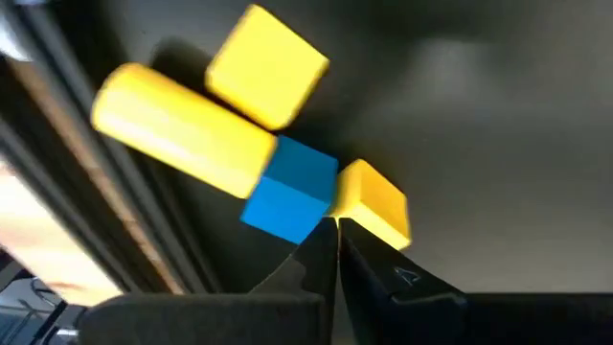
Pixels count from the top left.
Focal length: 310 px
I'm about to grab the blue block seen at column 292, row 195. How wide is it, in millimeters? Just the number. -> 27
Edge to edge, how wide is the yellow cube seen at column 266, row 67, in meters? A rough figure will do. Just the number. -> 0.03
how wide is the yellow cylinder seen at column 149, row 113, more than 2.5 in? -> no
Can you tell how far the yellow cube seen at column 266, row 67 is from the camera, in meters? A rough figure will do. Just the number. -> 0.10
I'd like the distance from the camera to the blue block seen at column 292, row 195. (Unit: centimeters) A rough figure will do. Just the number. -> 11
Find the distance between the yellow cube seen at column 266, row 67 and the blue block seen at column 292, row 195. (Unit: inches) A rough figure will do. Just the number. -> 2
